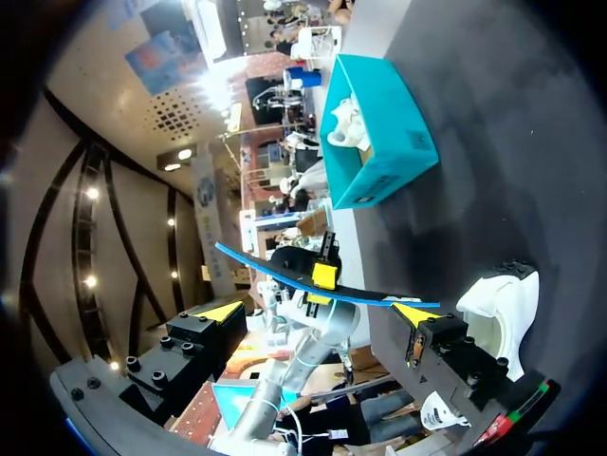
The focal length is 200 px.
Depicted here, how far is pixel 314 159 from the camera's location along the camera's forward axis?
92.54 inches

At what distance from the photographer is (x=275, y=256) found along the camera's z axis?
0.32 meters

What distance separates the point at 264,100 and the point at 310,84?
2088mm

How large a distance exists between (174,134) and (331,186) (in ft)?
22.72

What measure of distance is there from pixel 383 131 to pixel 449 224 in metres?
0.20

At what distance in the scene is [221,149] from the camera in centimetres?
563.1

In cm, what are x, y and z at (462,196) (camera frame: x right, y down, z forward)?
(24.2, -6.2, 26.5)

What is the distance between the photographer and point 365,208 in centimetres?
72.4

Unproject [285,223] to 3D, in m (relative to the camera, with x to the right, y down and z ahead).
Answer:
(-0.459, -0.140, 2.810)

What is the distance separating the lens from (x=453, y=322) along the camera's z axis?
0.07m

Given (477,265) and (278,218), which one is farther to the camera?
(278,218)

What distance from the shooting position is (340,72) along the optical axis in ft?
1.22

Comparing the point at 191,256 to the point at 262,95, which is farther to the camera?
the point at 191,256

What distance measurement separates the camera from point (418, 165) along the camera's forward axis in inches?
12.99

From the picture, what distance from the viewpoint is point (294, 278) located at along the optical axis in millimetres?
224

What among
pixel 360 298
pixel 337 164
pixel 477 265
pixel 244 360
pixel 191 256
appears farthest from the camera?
pixel 191 256

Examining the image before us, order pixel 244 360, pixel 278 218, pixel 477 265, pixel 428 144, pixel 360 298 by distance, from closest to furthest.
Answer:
pixel 360 298 < pixel 477 265 < pixel 428 144 < pixel 278 218 < pixel 244 360

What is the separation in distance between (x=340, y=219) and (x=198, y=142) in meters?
6.35

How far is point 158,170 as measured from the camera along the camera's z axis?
513.7cm

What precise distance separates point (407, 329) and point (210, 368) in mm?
92

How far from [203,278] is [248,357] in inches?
146.49

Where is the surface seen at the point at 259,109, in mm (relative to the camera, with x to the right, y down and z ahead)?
(-1813, -3872, 5200)

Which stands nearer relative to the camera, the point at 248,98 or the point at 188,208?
the point at 248,98
